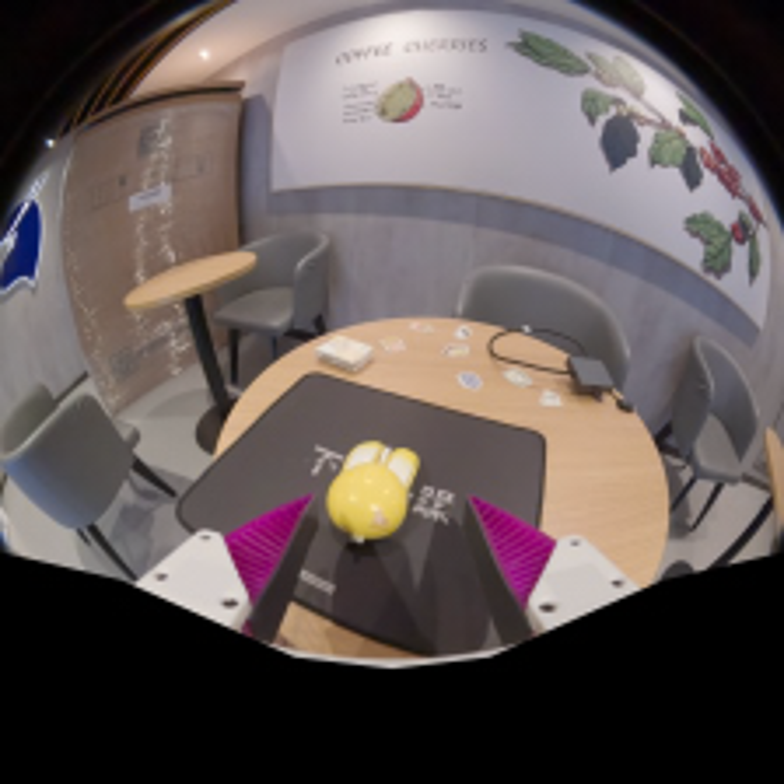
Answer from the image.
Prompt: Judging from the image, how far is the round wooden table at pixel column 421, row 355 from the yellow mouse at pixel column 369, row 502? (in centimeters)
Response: Approximately 28.0 cm.

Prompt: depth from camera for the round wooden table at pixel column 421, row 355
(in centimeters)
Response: Close to 44.2 cm.

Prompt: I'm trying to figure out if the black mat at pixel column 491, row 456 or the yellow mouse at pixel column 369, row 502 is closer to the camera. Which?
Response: The yellow mouse sits closer.

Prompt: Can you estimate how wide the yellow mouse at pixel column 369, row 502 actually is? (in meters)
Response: I'd put it at 0.055 m.

